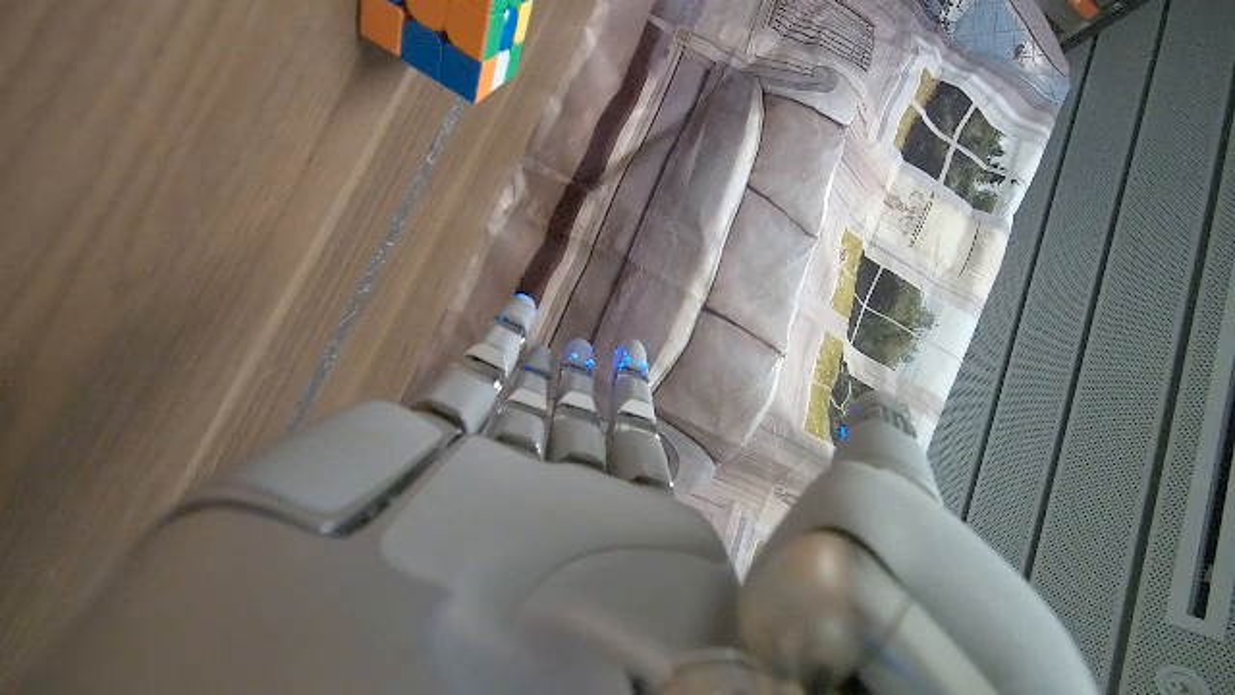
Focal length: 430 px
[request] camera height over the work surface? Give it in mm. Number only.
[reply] 133
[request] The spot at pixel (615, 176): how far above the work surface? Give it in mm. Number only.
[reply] 125
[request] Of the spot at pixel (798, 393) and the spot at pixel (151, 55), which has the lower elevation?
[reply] spot at pixel (151, 55)
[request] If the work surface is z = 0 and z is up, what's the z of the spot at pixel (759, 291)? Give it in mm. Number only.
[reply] 376
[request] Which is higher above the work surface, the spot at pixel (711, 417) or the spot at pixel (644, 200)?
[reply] spot at pixel (711, 417)
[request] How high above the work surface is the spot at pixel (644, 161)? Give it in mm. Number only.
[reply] 153
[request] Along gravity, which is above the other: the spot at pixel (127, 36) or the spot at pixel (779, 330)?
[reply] spot at pixel (779, 330)
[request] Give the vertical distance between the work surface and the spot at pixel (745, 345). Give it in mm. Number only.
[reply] 378
